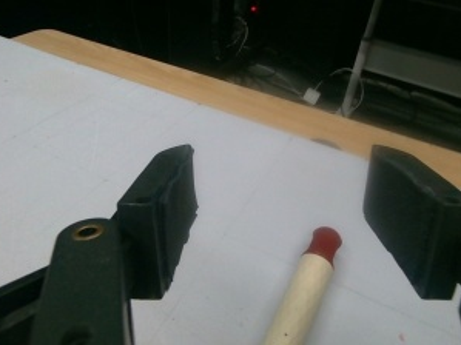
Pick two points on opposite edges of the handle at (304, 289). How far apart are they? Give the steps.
Real size: about 2.1 cm
Opposite edges: (290, 283), (321, 297)
Size in the image = sqrt((321 - 290)^2 + (297 - 283)^2) = 34 px
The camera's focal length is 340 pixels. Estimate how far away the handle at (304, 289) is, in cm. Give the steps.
Depth = focal length * real size / size in the image = 340 * 2.1 / 34 = 21.0 cm
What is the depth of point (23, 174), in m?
0.293
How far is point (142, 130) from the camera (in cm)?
35.5
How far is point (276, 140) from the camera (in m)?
0.358
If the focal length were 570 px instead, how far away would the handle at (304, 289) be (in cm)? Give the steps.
Depth = focal length * real size / size in the image = 570 * 2.1 / 34 = 35.2 cm
